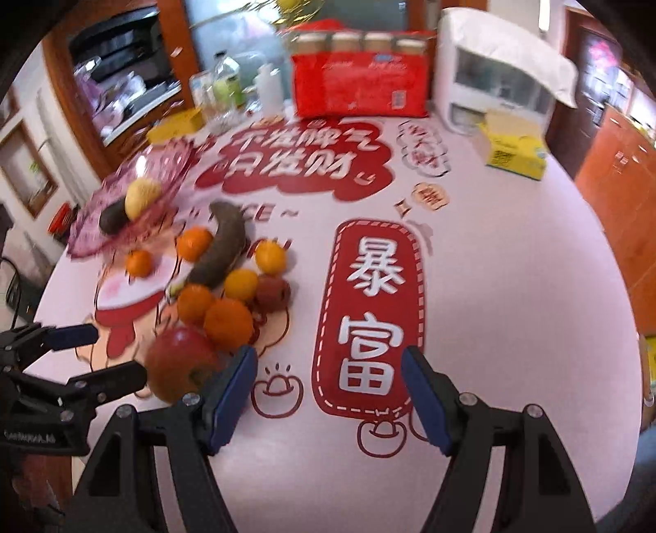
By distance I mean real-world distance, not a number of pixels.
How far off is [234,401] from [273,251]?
174 mm

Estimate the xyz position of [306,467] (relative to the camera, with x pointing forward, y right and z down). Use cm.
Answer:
(15.7, -1.8, 14.5)

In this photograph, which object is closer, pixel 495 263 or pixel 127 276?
pixel 495 263

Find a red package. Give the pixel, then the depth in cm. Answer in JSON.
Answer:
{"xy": [361, 84], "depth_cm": 38.1}

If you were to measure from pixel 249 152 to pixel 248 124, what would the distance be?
0.159m

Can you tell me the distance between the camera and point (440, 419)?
0.218ft

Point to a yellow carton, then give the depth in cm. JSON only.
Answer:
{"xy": [176, 125], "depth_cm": 47.7}

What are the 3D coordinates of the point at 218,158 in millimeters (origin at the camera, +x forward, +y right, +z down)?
(396, -206, -231)

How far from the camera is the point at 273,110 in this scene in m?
0.501

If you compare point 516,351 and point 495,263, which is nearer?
point 516,351

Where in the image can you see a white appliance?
(500,78)

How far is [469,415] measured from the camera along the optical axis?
6.2 centimetres

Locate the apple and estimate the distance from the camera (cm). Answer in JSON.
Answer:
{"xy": [183, 365], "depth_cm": 15.5}

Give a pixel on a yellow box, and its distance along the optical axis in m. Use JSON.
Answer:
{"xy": [515, 150], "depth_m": 0.299}

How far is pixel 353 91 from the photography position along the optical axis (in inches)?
15.46

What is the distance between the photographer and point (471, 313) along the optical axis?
0.214 m

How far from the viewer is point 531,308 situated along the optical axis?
20.9 centimetres

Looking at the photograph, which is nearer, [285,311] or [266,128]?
[285,311]

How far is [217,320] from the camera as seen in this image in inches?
7.42

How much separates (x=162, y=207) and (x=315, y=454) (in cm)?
33.3

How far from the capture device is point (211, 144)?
43.9 cm

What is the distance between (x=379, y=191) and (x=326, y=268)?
0.139m
